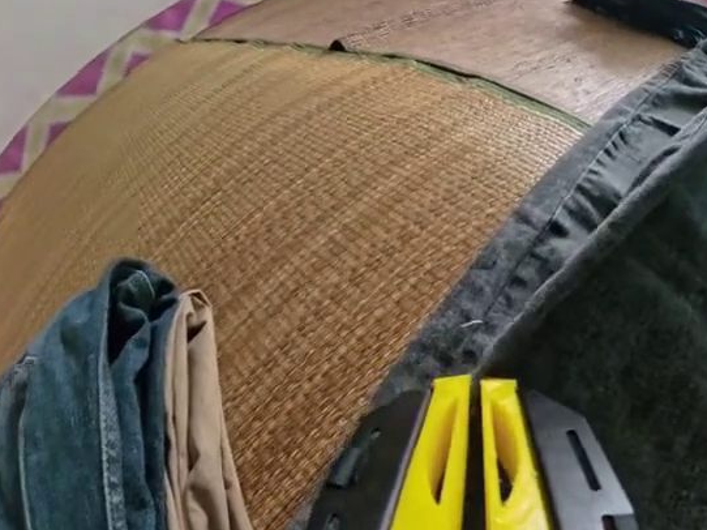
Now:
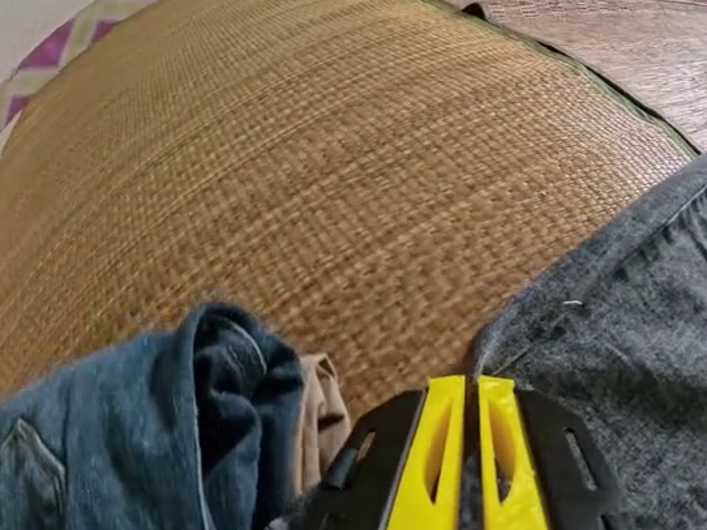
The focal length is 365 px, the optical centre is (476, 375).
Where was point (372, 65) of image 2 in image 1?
[253, 113]
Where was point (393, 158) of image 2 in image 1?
[258, 169]
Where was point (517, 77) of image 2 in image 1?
[356, 87]
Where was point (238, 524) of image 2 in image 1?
[125, 378]
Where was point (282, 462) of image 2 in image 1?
[160, 347]
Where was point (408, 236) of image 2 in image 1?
[262, 213]
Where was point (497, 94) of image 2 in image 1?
[337, 104]
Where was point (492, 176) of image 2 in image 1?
[323, 159]
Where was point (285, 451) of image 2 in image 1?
[162, 341]
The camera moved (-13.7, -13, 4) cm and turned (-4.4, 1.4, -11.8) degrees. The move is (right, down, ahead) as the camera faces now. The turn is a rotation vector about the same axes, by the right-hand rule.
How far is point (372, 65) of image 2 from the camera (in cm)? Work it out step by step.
Same point in image 1: (253, 113)
Lens distortion: too large to triangulate
Depth by eye ≈ 33.2 cm
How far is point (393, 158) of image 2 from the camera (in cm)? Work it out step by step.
Same point in image 1: (258, 169)
Lens distortion: too large to triangulate
Depth by eye ≈ 28.2 cm
